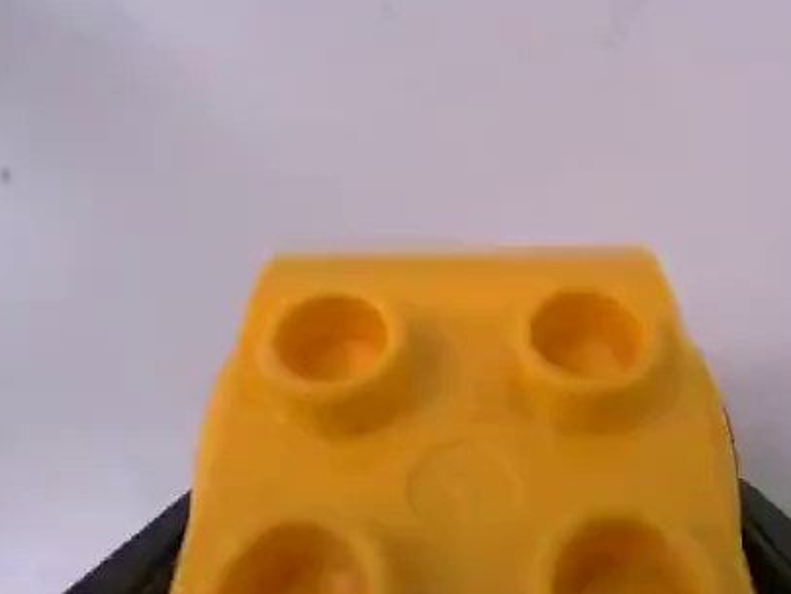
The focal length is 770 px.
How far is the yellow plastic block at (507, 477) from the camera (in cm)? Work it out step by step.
Real size ~ 4.7 cm
Endpoints: (194, 477), (737, 477)
Size in the image = 737 - 194 = 543 px
Depth = focal length * real size / size in the image = 770 * 4.7 / 543 = 6.7 cm
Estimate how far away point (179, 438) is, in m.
0.166
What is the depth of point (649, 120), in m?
0.153
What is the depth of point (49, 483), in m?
0.176
